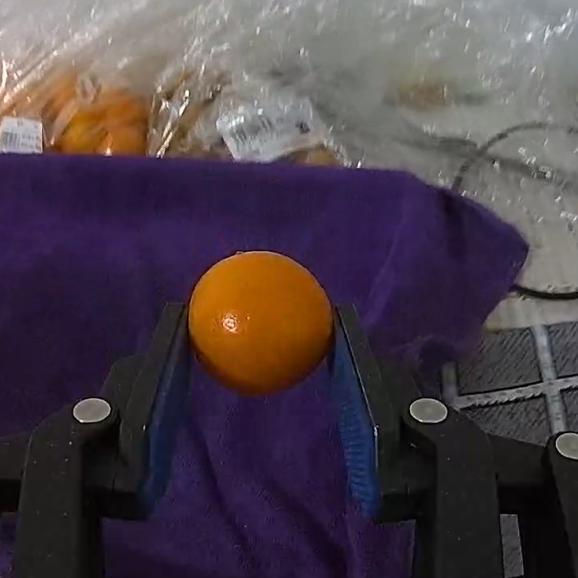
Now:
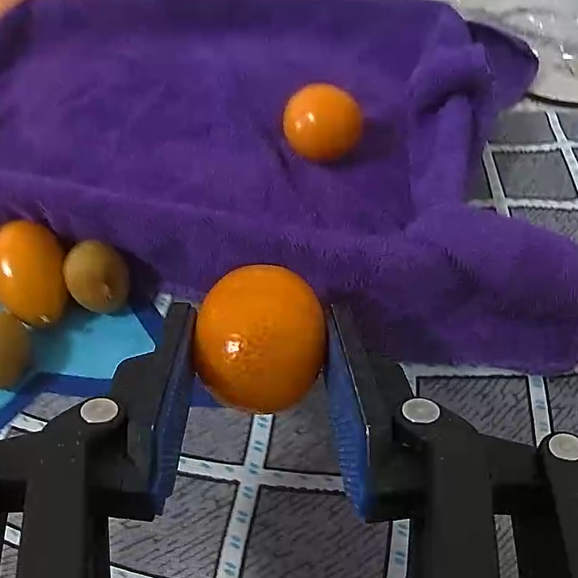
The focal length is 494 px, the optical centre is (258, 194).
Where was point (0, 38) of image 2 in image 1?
out of view
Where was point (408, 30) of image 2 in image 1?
[365, 214]
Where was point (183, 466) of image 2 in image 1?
out of view
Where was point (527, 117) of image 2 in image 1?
[511, 339]
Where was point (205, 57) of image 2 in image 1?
[123, 257]
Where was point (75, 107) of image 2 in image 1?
out of view
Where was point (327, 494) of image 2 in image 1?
out of view
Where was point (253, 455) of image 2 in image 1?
out of view
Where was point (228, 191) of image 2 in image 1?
hidden
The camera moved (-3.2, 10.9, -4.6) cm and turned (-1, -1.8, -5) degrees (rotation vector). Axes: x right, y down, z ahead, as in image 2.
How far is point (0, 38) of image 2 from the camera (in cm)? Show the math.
In image 1: out of view, so can't triangulate
Depth by eye ≈ 32.6 cm
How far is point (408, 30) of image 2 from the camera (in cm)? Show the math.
In image 1: (365, 214)
Lens distortion: too large to triangulate
Depth by eye ≈ 27.0 cm
